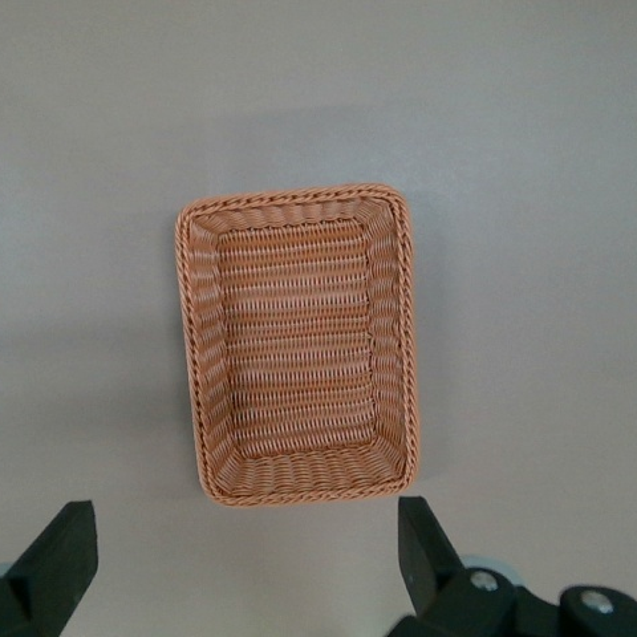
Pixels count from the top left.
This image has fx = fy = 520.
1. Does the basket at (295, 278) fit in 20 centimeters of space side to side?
no
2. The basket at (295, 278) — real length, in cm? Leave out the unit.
34.0
